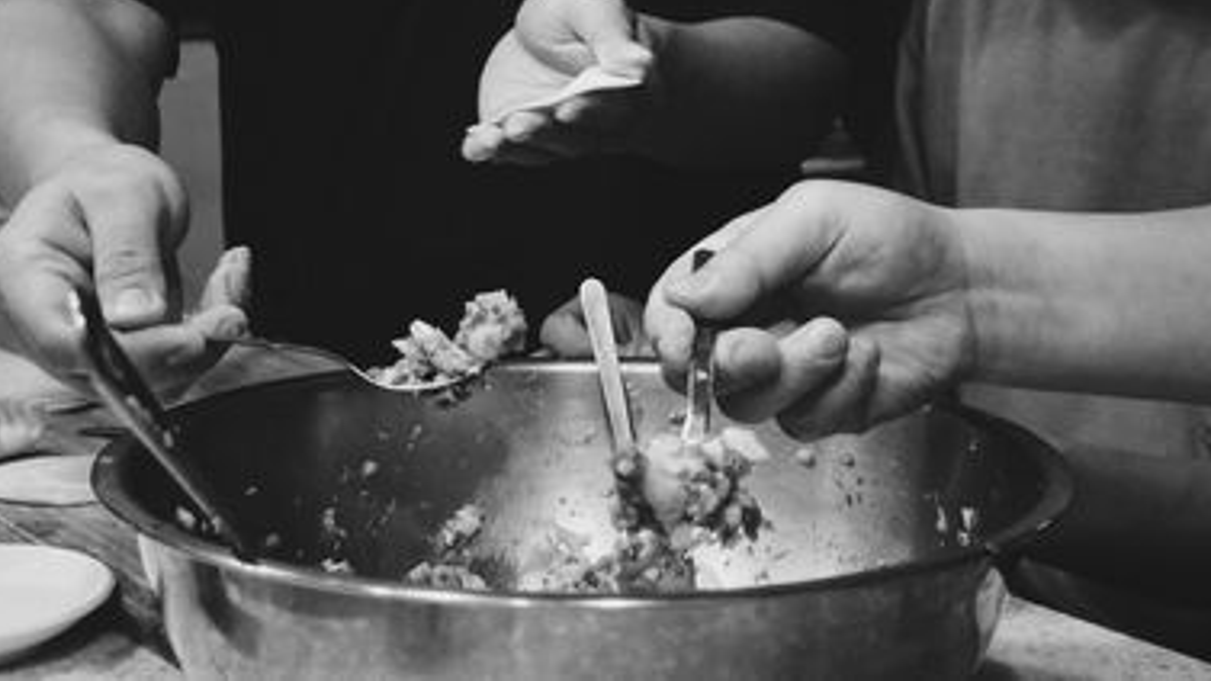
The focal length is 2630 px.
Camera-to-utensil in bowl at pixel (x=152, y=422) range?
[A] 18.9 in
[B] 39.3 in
B

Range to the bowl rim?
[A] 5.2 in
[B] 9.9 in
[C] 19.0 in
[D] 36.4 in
D

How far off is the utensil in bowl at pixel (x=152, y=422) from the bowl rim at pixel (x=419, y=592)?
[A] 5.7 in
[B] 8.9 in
A

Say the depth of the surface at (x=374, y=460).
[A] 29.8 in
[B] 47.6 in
B

